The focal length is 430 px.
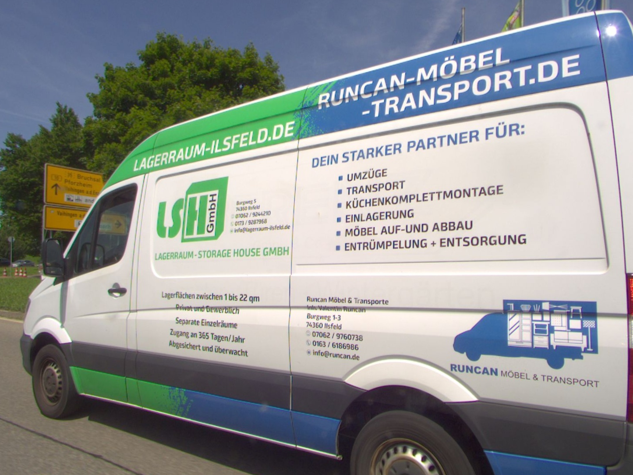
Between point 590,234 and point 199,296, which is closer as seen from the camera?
point 590,234

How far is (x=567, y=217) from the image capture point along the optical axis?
6.19ft

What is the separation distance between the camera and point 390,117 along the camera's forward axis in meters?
2.43

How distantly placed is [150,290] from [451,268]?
2.32 m

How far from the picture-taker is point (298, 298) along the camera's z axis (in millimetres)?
2549

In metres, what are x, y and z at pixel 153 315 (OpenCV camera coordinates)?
(-1.25, 0.58, 3.31)

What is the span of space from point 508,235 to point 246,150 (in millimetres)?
1818

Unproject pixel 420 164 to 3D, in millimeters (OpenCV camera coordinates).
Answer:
(553, -371, 2290)

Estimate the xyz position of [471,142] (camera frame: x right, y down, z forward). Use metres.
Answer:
(0.78, -0.46, 2.17)

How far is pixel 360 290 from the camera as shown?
2352 mm

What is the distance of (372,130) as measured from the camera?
98.1 inches

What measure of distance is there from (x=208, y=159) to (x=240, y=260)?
2.66 feet

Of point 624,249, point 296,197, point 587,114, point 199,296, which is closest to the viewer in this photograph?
point 624,249

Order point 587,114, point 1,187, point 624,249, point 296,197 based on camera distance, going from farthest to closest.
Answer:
point 1,187 > point 296,197 > point 587,114 > point 624,249

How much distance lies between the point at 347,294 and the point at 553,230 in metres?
1.07

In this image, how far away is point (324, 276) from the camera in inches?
98.8

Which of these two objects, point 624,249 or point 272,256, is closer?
point 624,249

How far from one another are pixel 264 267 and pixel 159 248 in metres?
1.05

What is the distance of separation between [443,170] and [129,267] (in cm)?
269

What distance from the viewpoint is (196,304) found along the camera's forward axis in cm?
304

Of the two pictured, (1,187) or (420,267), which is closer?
(420,267)

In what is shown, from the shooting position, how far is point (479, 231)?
203 centimetres

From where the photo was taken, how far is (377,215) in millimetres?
2384
